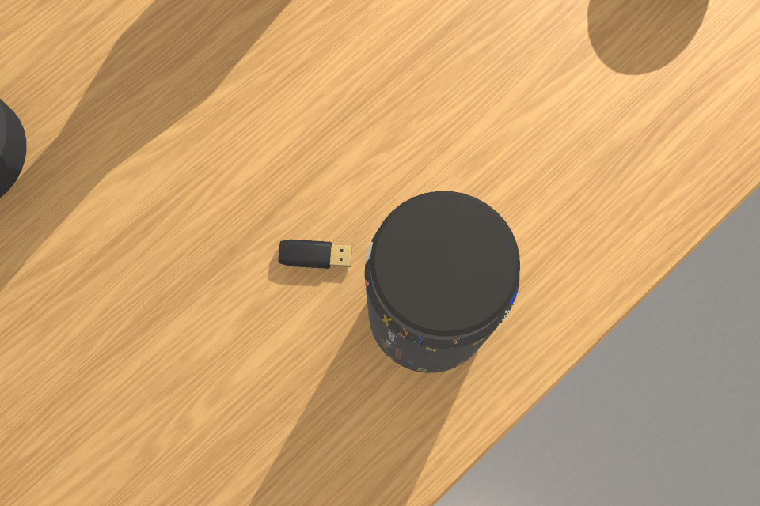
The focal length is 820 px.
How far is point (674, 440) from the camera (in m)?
1.184
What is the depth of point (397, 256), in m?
0.347
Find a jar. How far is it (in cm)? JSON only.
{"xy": [439, 280], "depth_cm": 34.4}
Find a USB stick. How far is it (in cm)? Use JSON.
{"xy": [313, 254], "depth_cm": 47.2}
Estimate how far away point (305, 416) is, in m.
0.459
